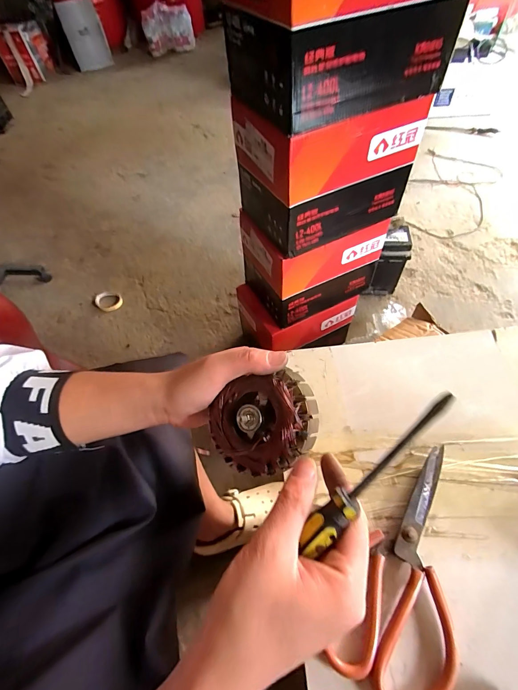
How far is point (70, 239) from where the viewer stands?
4.584ft

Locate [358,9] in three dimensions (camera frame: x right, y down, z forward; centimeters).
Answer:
(10.2, -34.5, 33.8)

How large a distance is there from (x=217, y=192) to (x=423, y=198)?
84.3cm

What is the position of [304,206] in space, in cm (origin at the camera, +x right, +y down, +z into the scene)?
(7.0, -21.6, 51.4)

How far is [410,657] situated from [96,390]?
0.333 meters

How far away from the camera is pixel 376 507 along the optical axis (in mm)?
318

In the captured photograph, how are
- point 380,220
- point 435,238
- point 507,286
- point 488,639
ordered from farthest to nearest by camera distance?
point 435,238
point 507,286
point 380,220
point 488,639

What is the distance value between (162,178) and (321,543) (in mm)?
1666

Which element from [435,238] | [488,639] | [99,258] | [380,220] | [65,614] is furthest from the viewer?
[99,258]

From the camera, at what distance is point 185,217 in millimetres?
1423

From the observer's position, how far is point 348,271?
703mm

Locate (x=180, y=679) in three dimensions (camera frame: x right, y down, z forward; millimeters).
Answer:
(-40, 169, 166)

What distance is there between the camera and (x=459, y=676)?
0.254 m

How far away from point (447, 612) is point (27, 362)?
0.427 meters

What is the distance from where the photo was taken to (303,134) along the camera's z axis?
0.424 meters

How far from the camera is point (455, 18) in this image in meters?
0.390

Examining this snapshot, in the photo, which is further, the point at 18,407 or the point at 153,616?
the point at 153,616

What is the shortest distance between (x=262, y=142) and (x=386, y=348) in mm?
345

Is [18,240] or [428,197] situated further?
[18,240]

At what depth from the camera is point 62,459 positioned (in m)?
0.333

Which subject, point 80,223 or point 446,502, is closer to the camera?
point 446,502

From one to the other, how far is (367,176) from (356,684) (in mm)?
606

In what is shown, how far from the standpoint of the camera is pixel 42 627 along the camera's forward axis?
33.4 cm
